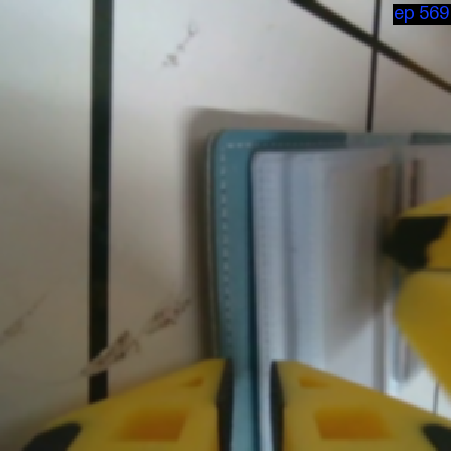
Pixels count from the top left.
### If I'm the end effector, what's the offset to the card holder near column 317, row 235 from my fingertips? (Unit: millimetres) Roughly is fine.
Using the gripper's own axes, the move from the fingertips to the card holder near column 317, row 235 is 16 mm right, 23 mm up and 25 mm forward.

